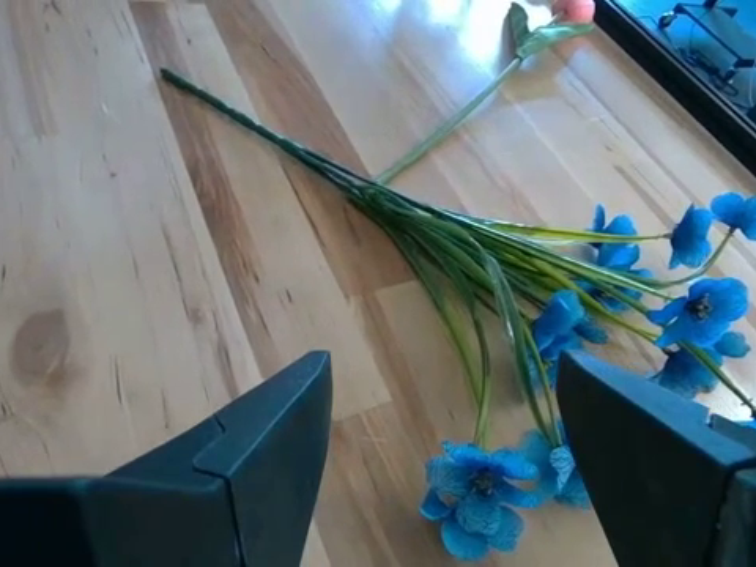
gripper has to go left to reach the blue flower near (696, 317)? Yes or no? No.
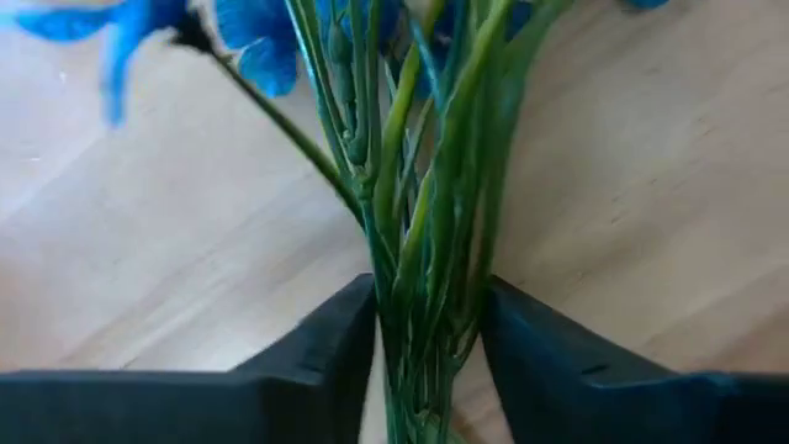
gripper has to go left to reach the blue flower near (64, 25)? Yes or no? Yes.
